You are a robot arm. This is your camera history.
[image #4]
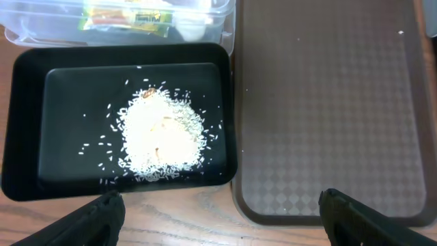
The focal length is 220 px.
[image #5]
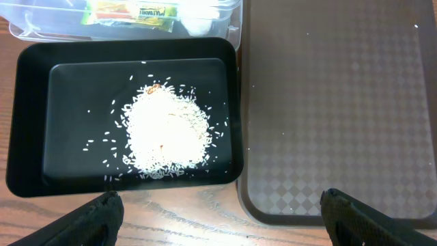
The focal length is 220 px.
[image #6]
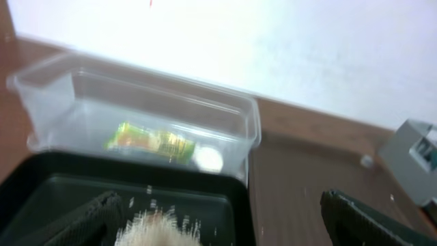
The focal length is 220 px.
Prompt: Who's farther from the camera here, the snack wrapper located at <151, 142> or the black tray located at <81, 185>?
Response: the snack wrapper

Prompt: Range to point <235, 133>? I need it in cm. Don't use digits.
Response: forty-five centimetres

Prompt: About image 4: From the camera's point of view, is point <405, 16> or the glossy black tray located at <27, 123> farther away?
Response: point <405, 16>

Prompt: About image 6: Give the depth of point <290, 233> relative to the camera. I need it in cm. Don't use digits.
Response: thirty centimetres

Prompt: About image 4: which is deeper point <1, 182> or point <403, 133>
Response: point <403, 133>

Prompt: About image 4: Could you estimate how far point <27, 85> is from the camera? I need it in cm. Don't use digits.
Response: twenty-eight centimetres

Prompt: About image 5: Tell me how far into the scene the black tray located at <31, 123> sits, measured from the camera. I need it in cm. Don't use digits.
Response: twenty-eight centimetres

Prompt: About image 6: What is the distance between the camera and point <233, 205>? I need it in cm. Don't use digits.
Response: thirty-one centimetres

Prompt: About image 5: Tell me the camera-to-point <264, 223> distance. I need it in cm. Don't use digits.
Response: twenty-nine centimetres

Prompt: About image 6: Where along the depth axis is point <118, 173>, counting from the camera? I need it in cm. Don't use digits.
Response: twenty-nine centimetres

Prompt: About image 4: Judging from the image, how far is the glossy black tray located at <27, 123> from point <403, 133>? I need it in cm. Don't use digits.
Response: fifty-three centimetres

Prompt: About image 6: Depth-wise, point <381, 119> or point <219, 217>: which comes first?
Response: point <219, 217>

